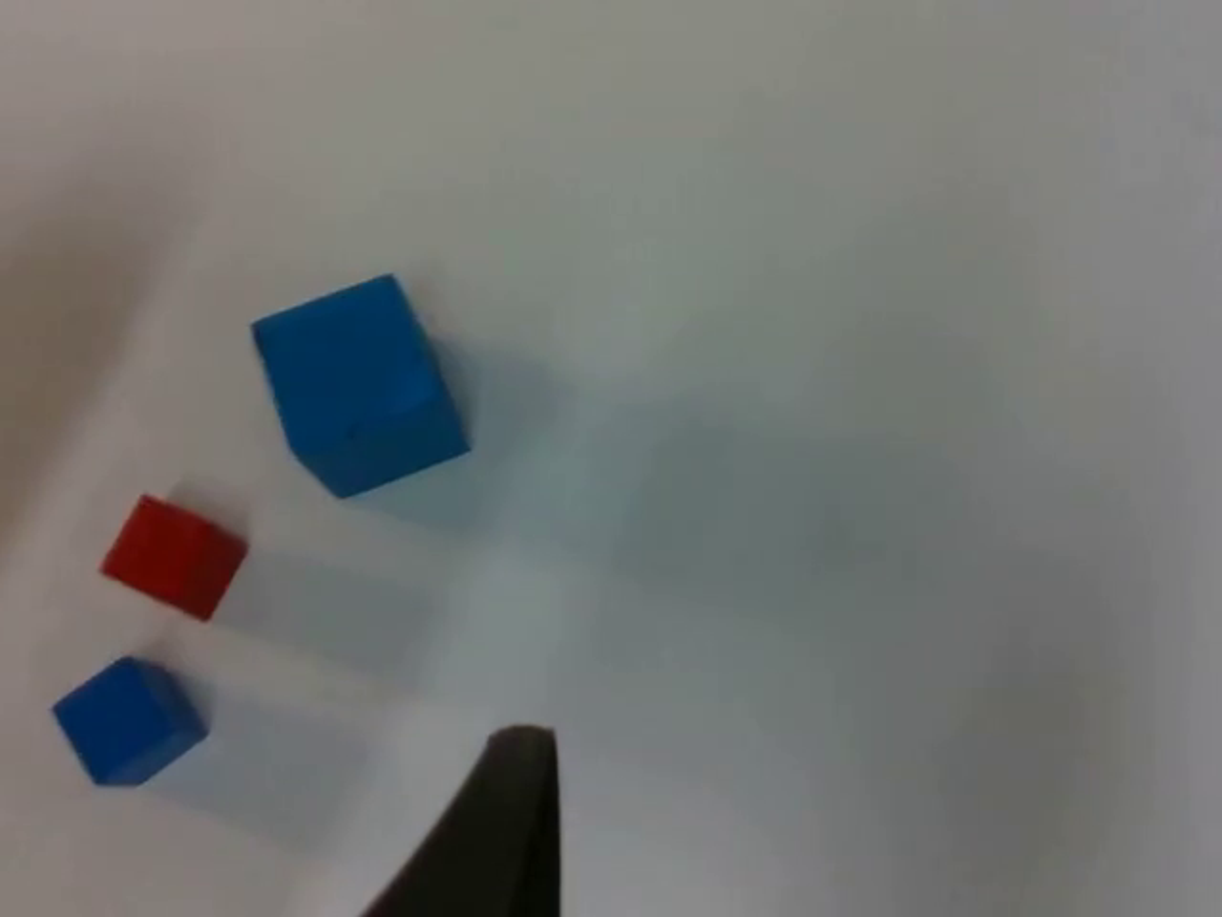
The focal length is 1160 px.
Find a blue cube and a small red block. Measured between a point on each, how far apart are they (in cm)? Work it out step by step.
Blue cube: at (358, 383), depth ≈ 36.7 cm
Small red block: at (174, 558), depth ≈ 37.6 cm
Gap across the image ≈ 8.2 cm
Depth gap = 37.6 - 36.7 = 0.9 cm
Total distance = √(gap across the image² + depth gap²) = √(8.2² + 0.9²) = 8.2 cm
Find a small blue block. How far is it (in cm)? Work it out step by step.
Location: (125, 721)
Edge pixels: (97, 673), (161, 768)
Size in pixels = √((161 - 97)² + (768 - 673)²) = 115 px
True size ≈ 3.7 cm
Depth = focal length × true size / size in pixels = 1160 × 3.7 / 115 = 37.3 cm
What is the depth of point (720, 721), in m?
0.38
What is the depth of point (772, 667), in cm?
38.1
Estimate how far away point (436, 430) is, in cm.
38.4
